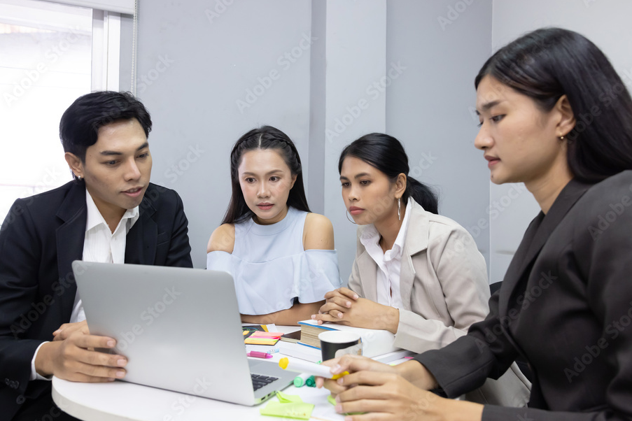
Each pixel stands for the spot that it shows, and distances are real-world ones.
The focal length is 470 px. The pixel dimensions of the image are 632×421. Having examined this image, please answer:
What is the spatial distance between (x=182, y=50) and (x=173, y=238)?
1.29 m

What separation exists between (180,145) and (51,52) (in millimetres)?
797

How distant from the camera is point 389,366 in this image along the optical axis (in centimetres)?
101

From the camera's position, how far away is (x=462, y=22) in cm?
319

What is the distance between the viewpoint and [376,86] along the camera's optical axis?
2784 millimetres

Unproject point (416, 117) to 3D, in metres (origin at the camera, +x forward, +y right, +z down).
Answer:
(3.09, 0.66, -0.61)

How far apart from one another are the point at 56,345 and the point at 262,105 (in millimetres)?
1888

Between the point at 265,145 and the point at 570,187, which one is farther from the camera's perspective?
the point at 265,145

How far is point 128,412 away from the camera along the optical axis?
91cm

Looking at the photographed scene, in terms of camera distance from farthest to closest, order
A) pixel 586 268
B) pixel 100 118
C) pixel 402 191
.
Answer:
pixel 402 191 > pixel 100 118 > pixel 586 268

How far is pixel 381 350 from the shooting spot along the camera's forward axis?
129 cm

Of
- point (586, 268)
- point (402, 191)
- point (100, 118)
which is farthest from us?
point (402, 191)

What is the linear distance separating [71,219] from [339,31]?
1822 millimetres

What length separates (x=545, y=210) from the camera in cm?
105

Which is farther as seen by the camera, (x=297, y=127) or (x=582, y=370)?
(x=297, y=127)

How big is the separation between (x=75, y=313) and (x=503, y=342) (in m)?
1.31

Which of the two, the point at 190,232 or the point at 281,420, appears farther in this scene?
the point at 190,232

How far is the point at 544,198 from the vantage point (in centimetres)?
103

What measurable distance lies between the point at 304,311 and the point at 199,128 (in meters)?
1.33

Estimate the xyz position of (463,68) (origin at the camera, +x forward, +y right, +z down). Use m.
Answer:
(3.20, 1.00, -0.96)

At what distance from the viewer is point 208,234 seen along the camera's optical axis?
2.71 m

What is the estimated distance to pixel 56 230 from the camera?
1.53 metres

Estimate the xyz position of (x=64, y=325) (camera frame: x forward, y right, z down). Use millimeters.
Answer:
(1304, -693, 317)
